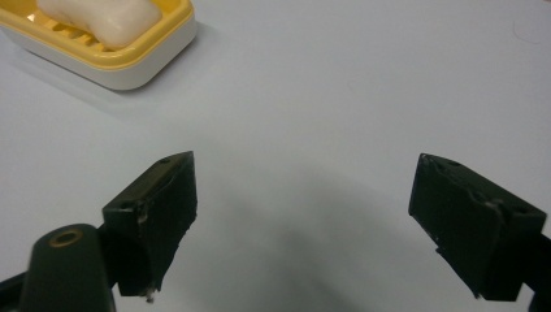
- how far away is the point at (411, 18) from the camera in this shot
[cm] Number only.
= 28.6
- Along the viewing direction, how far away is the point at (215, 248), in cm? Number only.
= 15.9
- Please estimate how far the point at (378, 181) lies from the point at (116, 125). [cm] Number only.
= 18.5
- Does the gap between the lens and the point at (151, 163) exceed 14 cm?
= yes
